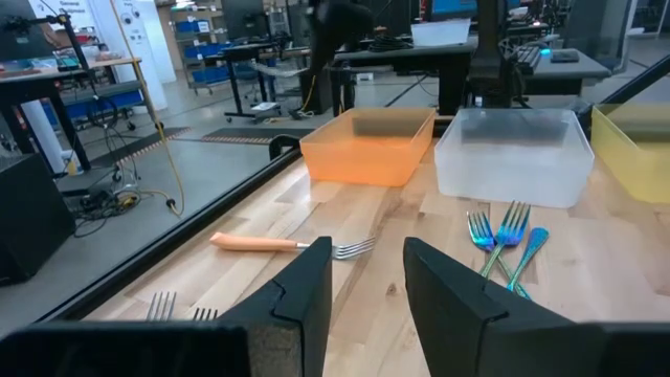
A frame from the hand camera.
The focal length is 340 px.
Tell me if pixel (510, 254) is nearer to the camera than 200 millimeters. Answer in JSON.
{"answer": false}

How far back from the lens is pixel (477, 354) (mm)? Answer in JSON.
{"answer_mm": 62}

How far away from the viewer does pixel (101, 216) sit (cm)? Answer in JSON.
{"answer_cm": 255.7}

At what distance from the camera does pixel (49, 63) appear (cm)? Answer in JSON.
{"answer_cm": 265.9}

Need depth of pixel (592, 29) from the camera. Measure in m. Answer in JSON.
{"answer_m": 3.137}

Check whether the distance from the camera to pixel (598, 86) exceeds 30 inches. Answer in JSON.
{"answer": true}

